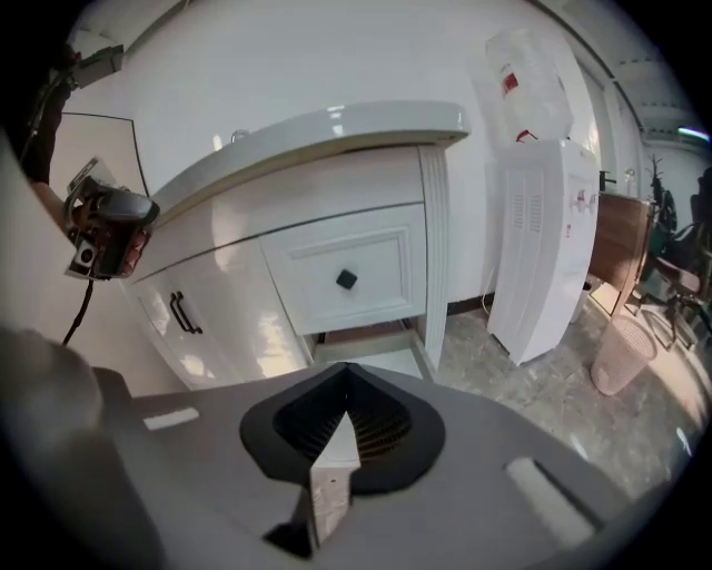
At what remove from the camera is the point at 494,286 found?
82.5 centimetres

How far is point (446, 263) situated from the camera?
0.303 meters

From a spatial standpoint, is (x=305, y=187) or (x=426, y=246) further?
(x=426, y=246)

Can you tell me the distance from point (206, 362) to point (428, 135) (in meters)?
0.762

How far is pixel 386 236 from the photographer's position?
0.280m

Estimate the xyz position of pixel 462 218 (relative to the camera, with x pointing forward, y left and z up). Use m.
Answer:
(0.690, -0.519, 0.303)

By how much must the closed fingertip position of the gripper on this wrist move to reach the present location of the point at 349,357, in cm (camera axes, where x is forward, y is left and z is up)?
(29.6, 0.1, -13.6)

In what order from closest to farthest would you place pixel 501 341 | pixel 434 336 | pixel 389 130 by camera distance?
1. pixel 389 130
2. pixel 434 336
3. pixel 501 341

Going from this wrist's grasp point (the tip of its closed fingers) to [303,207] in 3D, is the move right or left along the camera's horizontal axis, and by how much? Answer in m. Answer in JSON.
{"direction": "left", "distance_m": 0.073}

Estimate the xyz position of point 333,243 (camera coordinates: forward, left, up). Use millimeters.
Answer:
(280, 33, 67)

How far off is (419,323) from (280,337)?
0.331 meters

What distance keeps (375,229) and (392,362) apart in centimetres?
32.0

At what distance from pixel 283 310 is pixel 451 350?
802 millimetres

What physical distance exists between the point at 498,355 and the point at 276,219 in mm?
1015

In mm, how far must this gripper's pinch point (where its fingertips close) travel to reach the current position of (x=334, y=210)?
228

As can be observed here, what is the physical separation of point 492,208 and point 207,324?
3.956 ft

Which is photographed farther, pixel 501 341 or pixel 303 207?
pixel 501 341

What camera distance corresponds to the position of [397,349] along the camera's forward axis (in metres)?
0.404

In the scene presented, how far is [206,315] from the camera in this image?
13.00 inches

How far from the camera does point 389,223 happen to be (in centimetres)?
27.1

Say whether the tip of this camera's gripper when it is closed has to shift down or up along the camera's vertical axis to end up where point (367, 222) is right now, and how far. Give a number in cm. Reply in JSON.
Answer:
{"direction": "up", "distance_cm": 15.3}

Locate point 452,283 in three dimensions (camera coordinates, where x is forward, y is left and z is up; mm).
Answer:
(825, -531, -4)

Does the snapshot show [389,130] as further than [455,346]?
No

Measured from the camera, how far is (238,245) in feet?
0.882

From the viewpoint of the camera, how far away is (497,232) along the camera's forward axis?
70.1 cm

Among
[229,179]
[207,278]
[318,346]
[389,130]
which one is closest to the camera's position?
[389,130]

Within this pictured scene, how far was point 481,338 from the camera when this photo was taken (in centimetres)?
74.4
